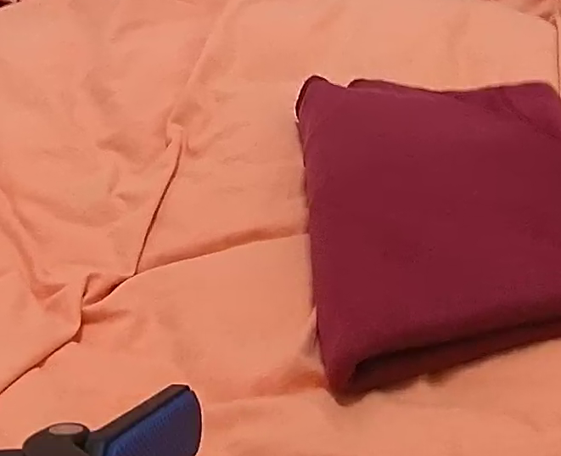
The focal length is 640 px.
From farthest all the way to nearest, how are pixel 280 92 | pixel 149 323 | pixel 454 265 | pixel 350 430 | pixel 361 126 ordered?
pixel 280 92, pixel 361 126, pixel 149 323, pixel 454 265, pixel 350 430

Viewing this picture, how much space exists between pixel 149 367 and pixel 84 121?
0.277 metres

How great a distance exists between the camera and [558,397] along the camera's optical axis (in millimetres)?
251

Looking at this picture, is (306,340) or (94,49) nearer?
(306,340)

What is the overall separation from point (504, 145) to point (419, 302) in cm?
15.8

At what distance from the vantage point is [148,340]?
13.47 inches

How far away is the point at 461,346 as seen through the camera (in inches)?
11.17

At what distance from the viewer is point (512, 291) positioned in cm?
28.3

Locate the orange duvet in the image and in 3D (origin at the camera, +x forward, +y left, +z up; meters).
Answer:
(14, 204), at (0.440, 0.199, 0.018)

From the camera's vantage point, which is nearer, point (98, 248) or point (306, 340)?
point (306, 340)

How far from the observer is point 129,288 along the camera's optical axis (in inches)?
14.98

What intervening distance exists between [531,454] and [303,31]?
1.605 ft

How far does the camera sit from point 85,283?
1.233 ft

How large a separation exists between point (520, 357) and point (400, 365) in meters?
0.058

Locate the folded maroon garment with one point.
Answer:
[480,220]

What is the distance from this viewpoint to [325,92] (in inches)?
18.11

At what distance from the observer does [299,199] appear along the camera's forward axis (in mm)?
424

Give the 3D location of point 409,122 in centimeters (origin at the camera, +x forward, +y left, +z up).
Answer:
(41.8, -8.6, 7.2)

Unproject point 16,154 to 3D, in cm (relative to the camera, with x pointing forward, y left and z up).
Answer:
(48.6, 21.9, 5.9)
